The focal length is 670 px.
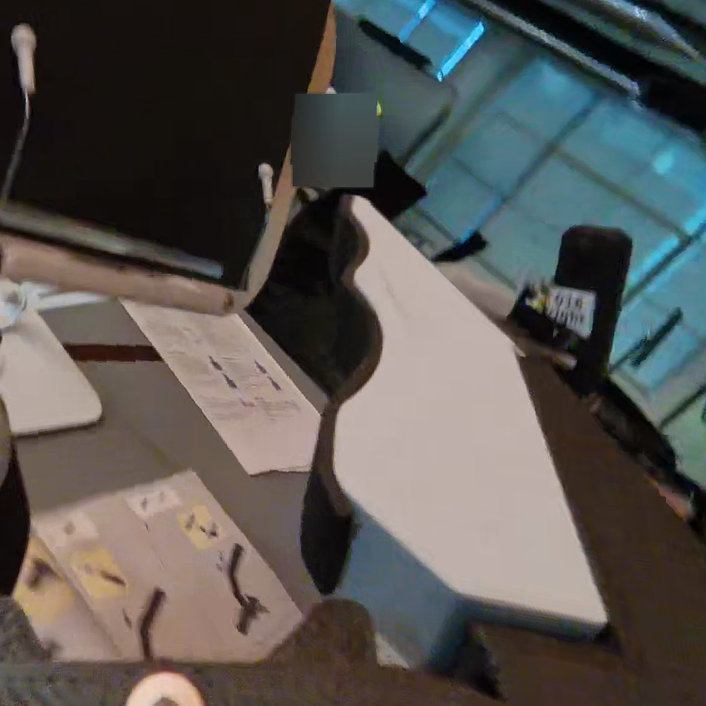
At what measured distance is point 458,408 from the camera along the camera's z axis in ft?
0.294

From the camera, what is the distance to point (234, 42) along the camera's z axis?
368mm

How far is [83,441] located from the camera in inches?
17.50

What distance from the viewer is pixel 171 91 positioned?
1.086ft

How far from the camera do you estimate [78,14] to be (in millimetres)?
261

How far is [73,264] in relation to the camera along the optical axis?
296mm

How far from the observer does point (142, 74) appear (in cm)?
30.8
